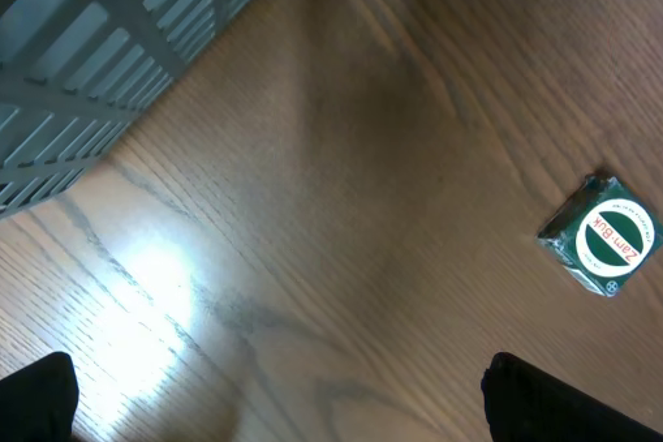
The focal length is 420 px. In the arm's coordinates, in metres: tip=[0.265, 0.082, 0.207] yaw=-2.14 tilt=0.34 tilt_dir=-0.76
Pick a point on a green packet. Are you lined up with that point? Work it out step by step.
Green packet: at (602, 235)
Going straight down, the gripper lands at: (255, 240)
Error right in the image ≈ 0.248 m
Error up in the image ≈ 0.007 m
Image right, in the arm's axes = (cos(yaw), sin(yaw)) = (cos(-2.14), sin(-2.14)) = (-0.539, -0.842)
Image up, in the arm's axes = (-sin(yaw), cos(yaw)) = (0.842, -0.539)
Move = error right × image right + error up × image up = 0.248 × (-0.539, -0.842) + 0.007 × (0.842, -0.539) = (-0.128, -0.213) m
New position = tip + move = (0.265, 0.082) + (-0.128, -0.213) = (0.137, -0.131) m
Distance to move = √((-0.128)² + (-0.213)²) = 0.249 m
Lined up (within 0.02 m)? 0.249 ≥ 0.02, so no
